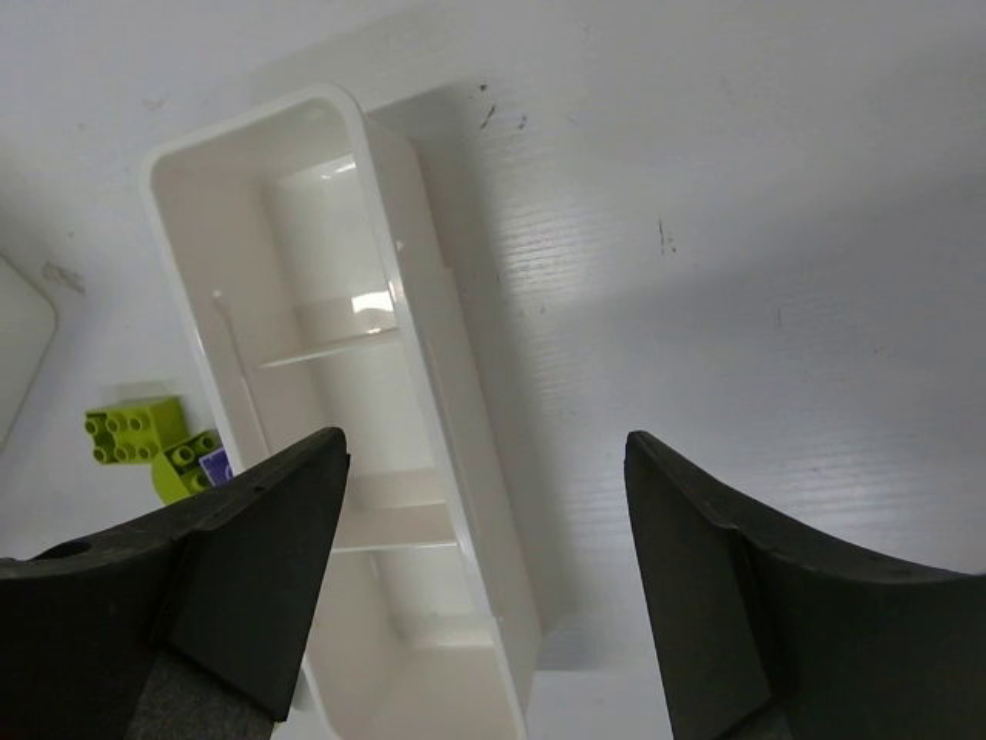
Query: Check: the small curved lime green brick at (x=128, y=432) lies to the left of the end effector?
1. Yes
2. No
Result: 1
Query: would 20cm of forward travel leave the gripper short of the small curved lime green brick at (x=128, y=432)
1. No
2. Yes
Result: 1
